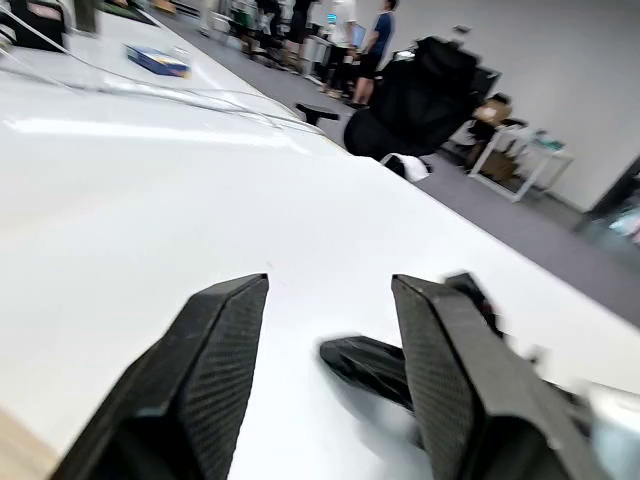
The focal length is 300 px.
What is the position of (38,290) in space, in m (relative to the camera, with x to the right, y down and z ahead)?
(-0.178, 0.018, 0.186)

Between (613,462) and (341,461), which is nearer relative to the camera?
(613,462)

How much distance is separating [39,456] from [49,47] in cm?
69.3

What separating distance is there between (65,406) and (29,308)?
7.5 cm

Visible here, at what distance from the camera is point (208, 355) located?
6.0cm

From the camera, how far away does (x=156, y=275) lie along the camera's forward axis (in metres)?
0.225

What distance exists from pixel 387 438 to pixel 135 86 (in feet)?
2.087

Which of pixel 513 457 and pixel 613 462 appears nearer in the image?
pixel 513 457

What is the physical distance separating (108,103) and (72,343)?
0.424 m

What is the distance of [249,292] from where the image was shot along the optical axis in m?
0.083

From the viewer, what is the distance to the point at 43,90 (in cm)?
40.2

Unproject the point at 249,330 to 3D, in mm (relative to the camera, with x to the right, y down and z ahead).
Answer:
(-21, 19, 82)

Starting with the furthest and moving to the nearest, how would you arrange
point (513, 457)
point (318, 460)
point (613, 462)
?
point (318, 460) → point (613, 462) → point (513, 457)

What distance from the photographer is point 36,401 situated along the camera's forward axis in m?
0.136

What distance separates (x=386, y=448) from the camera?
0.179 meters

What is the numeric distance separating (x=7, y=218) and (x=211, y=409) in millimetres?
273

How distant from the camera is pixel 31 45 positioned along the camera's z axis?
0.491 m

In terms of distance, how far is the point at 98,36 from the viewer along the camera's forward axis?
677 millimetres

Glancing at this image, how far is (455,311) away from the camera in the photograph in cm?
6.8

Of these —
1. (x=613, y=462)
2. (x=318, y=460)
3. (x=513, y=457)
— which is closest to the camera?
(x=513, y=457)

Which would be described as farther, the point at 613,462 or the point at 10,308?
the point at 10,308

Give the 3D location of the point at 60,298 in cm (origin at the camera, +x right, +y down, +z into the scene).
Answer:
(-16.4, 2.3, 18.7)

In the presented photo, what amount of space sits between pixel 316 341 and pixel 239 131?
0.437 metres
